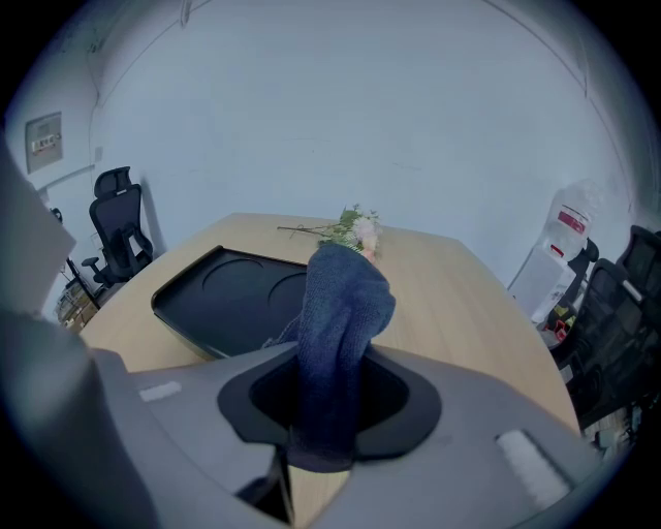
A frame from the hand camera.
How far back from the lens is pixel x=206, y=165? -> about 62.0 cm
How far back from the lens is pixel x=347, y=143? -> about 53.2 cm
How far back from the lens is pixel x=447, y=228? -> about 65.3 cm
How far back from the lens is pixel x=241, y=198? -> about 70.8 cm
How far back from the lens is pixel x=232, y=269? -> about 20.5 cm
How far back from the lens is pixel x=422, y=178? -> about 55.9 cm
